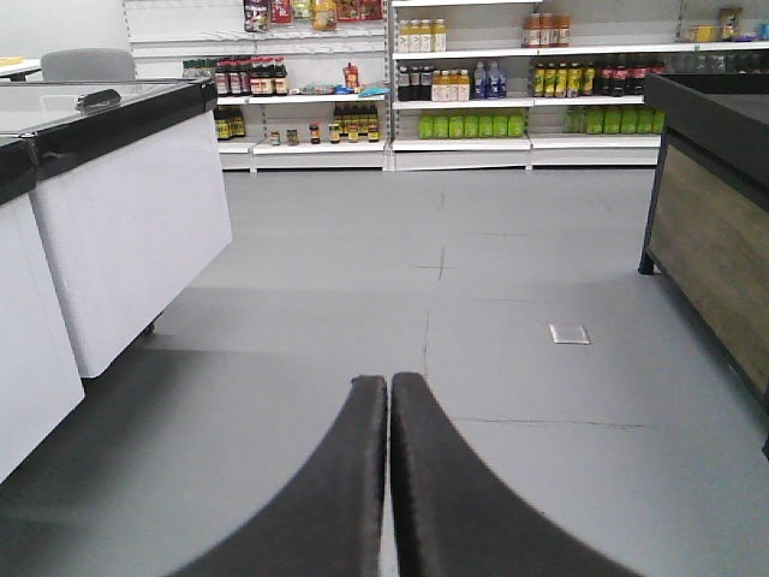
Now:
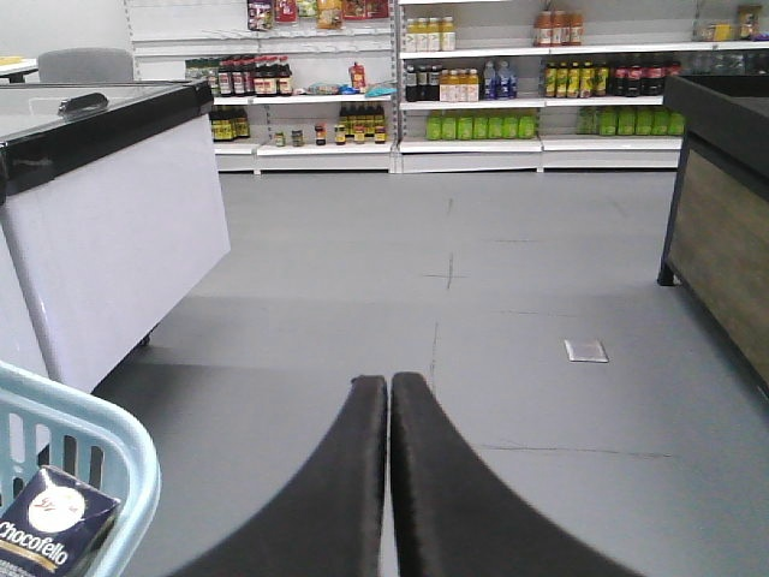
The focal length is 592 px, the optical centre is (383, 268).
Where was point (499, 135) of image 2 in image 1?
[489, 133]
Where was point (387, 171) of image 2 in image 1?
[380, 169]
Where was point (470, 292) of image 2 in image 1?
[461, 282]
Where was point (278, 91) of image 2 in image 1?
[273, 92]
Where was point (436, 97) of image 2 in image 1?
[428, 97]
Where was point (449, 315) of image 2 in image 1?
[441, 303]
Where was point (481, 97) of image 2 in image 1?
[471, 97]
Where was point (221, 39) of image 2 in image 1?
[218, 40]
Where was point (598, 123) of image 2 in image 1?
[585, 121]
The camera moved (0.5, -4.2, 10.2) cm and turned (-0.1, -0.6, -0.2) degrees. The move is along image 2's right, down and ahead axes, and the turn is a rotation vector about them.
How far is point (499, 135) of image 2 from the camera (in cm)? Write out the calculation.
Match in image 1: (489, 133)
Lens distortion: small
With the camera's turn undone = (489, 133) rotated by (0.1, 0.6, 0.2) degrees = (496, 132)
Parallax in x = 496 - 499 = -3 px, too small to triangulate
Depth by eye ~ 387.0 cm
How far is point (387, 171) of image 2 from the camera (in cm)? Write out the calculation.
Match in image 1: (380, 169)
Lens distortion: small
With the camera's turn undone = (380, 169) rotated by (0.1, 0.6, 0.2) degrees = (387, 168)
Parallax in y = 168 - 171 = -3 px, too small to triangulate
Depth by eye ~ 389.2 cm
